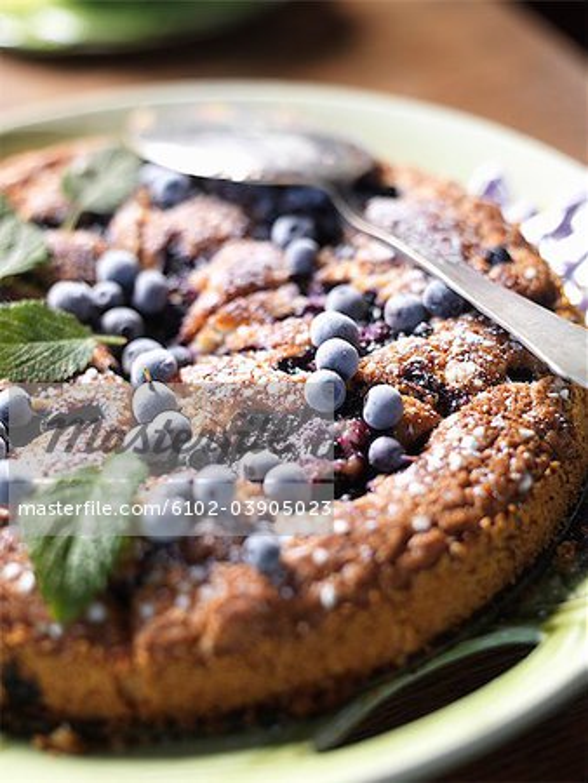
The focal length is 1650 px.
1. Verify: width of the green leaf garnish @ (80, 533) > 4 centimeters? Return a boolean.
False
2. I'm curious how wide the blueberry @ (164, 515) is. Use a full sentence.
The physical width of the blueberry @ (164, 515) comes out to 1.2 centimeters.
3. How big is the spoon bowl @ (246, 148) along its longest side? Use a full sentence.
The object referred to as the spoon bowl @ (246, 148) is roughly 7.1 centimeters long.
